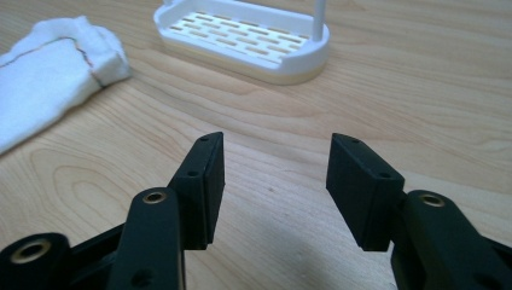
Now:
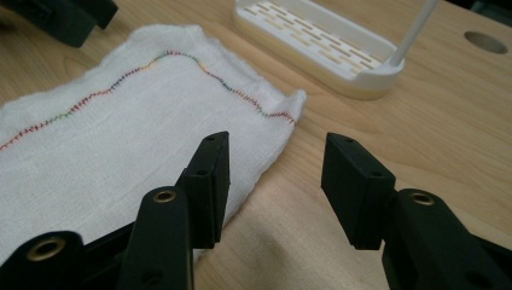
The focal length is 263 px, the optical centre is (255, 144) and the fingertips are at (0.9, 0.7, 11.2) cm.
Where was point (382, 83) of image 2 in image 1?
[312, 62]
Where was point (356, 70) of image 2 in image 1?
[284, 56]
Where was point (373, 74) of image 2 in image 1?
[298, 55]
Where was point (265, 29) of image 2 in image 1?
[189, 42]
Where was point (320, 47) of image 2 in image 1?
[247, 43]
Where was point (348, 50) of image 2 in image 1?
[276, 37]
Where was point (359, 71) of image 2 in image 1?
[284, 57]
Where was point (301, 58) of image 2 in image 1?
[228, 60]
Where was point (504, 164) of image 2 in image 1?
[455, 110]
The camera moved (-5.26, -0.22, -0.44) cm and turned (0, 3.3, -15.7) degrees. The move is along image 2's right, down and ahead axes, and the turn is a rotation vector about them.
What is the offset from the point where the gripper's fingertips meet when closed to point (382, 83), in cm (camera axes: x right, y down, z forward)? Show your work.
In image 1: (312, 62)
Lens distortion: small
Without the rotation = (312, 62) rotated by (0, -3.3, 15.7) degrees = (316, 79)
Disparity in x = 316 - 382 = -66 px
Pixels from centre = 316 - 255 = 61 px
Depth = (focal length * move right - pixels from centre * move ahead) / disparity = (263 * (-5.26) - 61 * (-0.44)) / (-66) = (-1383.38 - (-26.84)) / (-66) = -1356.54 / (-66) = 20.6 cm
Right of the camera = (x - centre x) * depth / focal length = (382 - 255) * 20.6 / 263 = 9.9 cm
Down from the camera = (y - centre y) * depth / focal length = (83 - 144) * 20.6 / 263 = -4.8 cm
Offset = (right, down, depth) - fingertips = (9.9, -4.8, 20.6) - (0.9, 0.7, 11.2) = (9.0, -5.5, 9.4) cm
Between the fingers? no
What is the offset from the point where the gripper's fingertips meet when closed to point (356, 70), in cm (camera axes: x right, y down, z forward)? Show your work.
In image 1: (284, 56)
Lens distortion: small
Without the rotation = (284, 56) rotated by (0, -3.3, 15.7) degrees = (291, 66)
Disparity in x = 291 - 356 = -65 px
Pixels from centre = 291 - 255 = 36 px
Depth = (focal length * move right - pixels from centre * move ahead) / disparity = (263 * (-5.26) - 36 * (-0.44)) / (-65) = (-1383.38 - (-15.84)) / (-65) = -1367.54 / (-65) = 21.0 cm
Right of the camera = (x - centre x) * depth / focal length = (356 - 255) * 21.0 / 263 = 8.1 cm
Down from the camera = (y - centre y) * depth / focal length = (70 - 144) * 21.0 / 263 = -5.9 cm
Offset = (right, down, depth) - fingertips = (8.1, -5.9, 21.0) - (0.9, 0.7, 11.2) = (7.2, -6.6, 9.8) cm
Between the fingers? no
